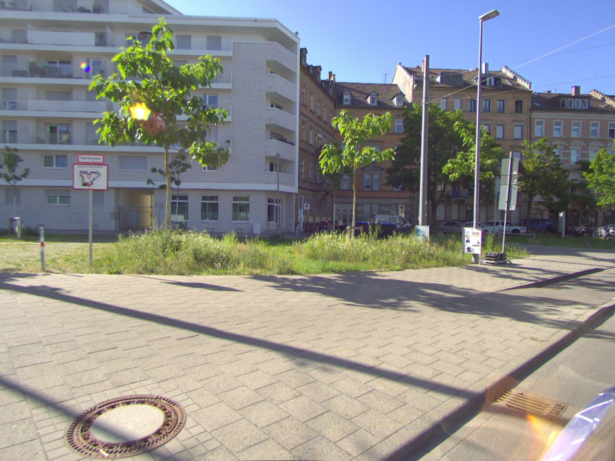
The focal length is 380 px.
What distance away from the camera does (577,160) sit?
53.8 meters

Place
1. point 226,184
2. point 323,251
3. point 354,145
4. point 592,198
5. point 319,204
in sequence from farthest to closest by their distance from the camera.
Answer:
point 592,198
point 319,204
point 226,184
point 354,145
point 323,251

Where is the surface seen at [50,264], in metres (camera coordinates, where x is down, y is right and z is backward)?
(0.80, -6.17, -8.76)

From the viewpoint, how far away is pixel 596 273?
12.8 meters

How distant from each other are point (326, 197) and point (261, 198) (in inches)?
474

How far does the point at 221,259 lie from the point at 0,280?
15.2ft

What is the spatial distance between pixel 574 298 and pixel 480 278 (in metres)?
2.29

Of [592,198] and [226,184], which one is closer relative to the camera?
[226,184]

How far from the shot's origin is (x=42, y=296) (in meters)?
5.69

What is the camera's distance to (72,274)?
7736 mm

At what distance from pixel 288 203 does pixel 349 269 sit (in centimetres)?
2804

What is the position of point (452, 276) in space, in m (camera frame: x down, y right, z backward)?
(1.14, 3.70, -10.07)

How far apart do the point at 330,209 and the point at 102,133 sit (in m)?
39.6

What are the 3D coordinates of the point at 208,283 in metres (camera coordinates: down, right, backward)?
(1.01, -1.97, -7.46)

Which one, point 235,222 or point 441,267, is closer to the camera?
point 441,267

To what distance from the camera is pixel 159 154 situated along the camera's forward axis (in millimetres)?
32918

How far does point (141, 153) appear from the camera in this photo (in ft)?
107

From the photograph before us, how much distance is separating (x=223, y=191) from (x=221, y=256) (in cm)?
2487

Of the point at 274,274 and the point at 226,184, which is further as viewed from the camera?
the point at 226,184

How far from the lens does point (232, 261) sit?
1025 centimetres

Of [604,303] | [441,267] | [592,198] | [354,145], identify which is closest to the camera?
[604,303]

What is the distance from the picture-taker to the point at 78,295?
5.95 m

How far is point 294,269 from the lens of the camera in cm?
946
